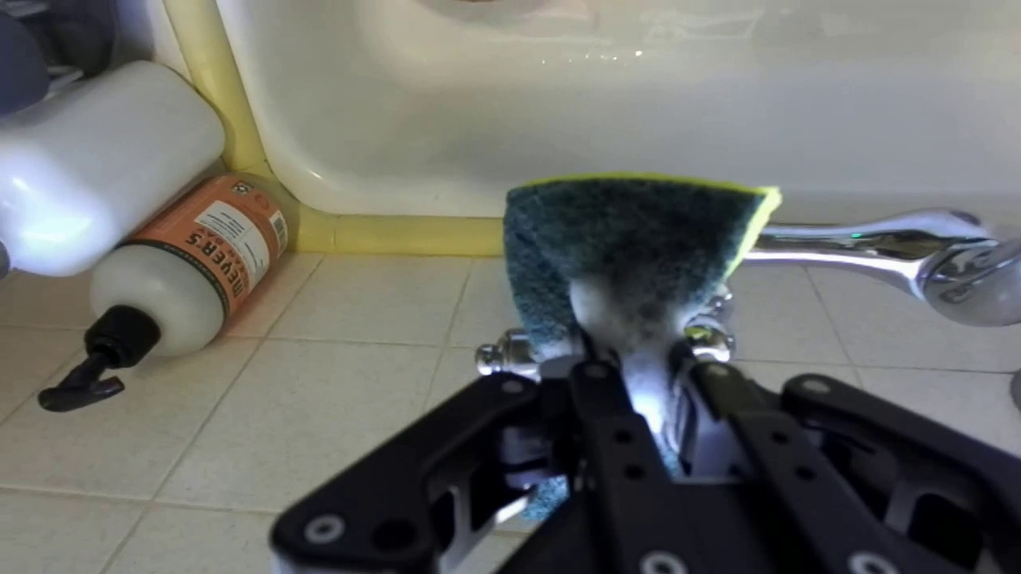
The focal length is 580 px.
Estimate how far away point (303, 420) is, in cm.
29.4
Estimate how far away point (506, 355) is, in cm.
19.3
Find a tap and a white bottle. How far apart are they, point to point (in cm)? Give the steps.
Tap: at (941, 256), depth ≈ 21.3 cm
White bottle: at (112, 144), depth ≈ 29.1 cm
Gap in the image plane ≈ 36.0 cm
Depth gap = 29.1 − 21.3 = 7.8 cm
Straight-line distance = √(gap in the image plane² + depth gap²) = √(36.0² + 7.8²) = 36.8 cm
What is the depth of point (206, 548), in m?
0.241
